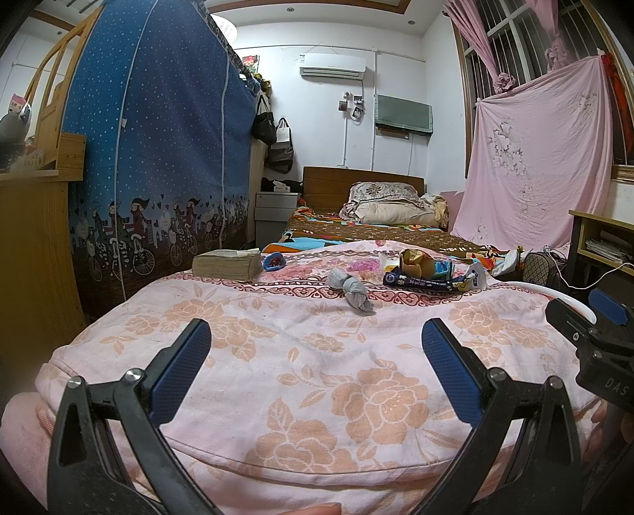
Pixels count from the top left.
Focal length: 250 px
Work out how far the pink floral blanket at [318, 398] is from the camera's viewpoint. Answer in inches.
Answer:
About 5.0 inches
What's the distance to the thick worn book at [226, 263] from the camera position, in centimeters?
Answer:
About 33.6 centimeters
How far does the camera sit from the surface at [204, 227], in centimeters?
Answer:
About 114.8 centimeters
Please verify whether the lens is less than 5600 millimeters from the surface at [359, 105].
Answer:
Yes
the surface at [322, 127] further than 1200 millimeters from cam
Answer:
Yes
